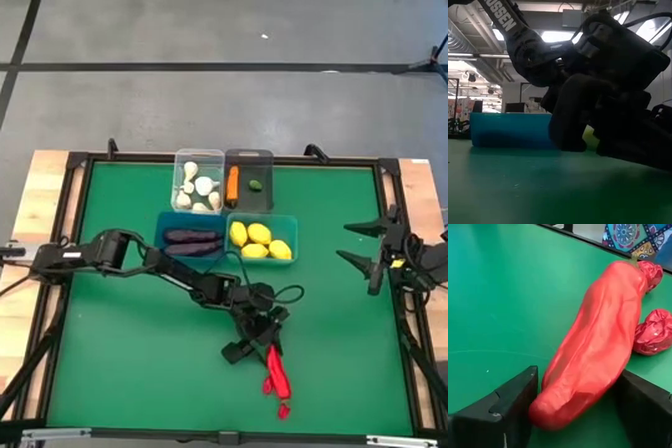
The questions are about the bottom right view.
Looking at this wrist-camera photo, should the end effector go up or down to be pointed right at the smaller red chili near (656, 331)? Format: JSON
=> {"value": "up"}
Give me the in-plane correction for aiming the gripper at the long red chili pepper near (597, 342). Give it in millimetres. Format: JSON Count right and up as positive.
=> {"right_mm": 7, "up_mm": 23}
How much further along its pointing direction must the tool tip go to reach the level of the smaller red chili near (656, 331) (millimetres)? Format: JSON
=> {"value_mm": 14}
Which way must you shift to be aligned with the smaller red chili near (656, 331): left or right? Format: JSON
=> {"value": "right"}
